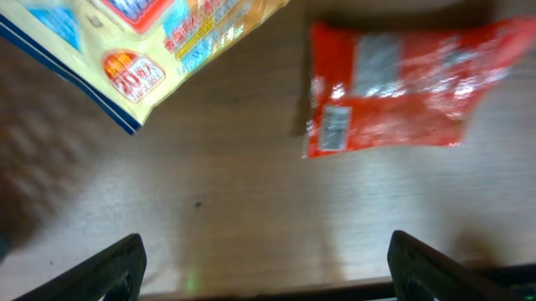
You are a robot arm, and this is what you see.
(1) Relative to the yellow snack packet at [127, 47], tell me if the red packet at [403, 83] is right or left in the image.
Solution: Right
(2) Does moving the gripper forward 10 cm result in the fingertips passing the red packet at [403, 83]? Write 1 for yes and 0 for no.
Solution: 0
